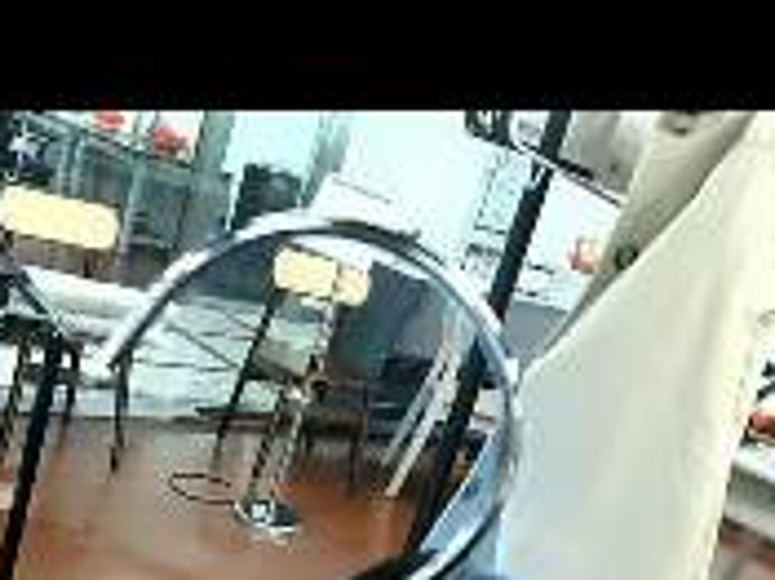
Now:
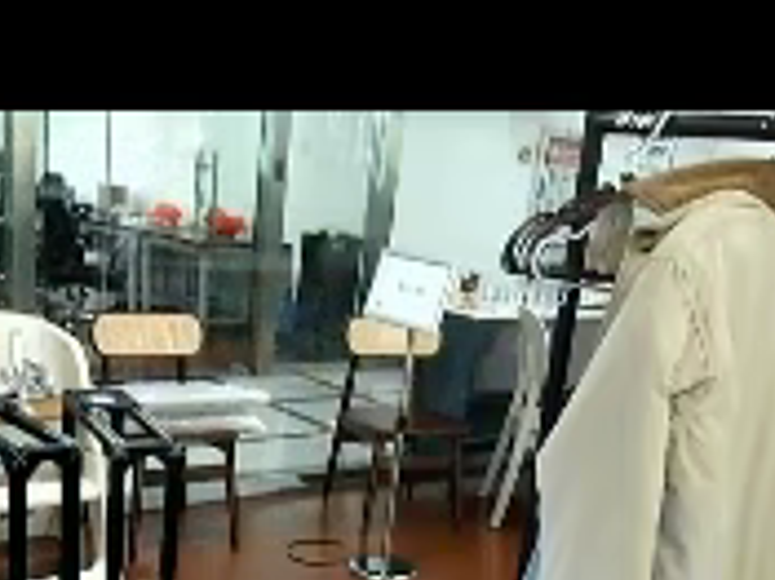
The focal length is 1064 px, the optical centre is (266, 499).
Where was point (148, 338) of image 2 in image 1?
[57, 223]
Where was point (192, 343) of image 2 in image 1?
[107, 238]
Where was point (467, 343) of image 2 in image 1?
[394, 300]
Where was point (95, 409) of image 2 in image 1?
out of view
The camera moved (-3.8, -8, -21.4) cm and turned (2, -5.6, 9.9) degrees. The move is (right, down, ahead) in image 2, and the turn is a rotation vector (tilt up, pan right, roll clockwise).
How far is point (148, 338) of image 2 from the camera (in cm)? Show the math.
Same point in image 1: (57, 223)
Lens distortion: small
Without the rotation = (57, 223) rotated by (-2, 5.6, -9.9) degrees = (124, 296)
Parallax in y = 296 - 338 = -42 px
Pixels from centre = 296 - 499 = -203 px
Depth = (focal length · move down - pixels from centre · move ahead) / parallax = (1064 · (-8) - (-203) · (-21.4)) / (-42) = (-8512 - 4344.2) / (-42) = -12856.2 / (-42) = 306.1 cm
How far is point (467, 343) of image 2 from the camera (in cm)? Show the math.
Same point in image 1: (394, 300)
Lens distortion: small
Without the rotation = (394, 300) rotated by (-2, 5.6, -9.9) degrees = (466, 307)
Parallax in y = 307 - 343 = -36 px
Pixels from centre = 307 - 499 = -192 px
Depth = (focal length · move down - pixels from centre · move ahead) / parallax = (1064 · (-8) - (-192) · (-21.4)) / (-36) = (-8512 - 4108.8) / (-36) = -12620.8 / (-36) = 350.6 cm
